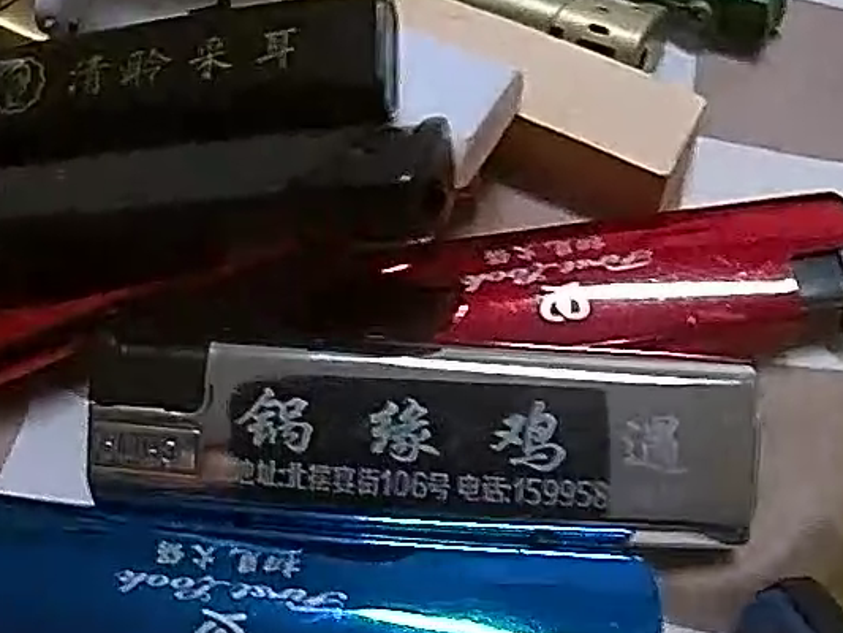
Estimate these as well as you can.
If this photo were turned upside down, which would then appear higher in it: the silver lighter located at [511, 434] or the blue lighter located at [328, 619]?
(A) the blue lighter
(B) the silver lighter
A
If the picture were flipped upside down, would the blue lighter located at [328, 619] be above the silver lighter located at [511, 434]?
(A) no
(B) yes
B
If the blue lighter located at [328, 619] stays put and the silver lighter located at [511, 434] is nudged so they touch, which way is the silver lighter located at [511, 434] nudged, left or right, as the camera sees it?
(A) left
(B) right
A
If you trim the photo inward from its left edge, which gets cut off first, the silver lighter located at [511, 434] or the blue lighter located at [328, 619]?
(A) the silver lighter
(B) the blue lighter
B
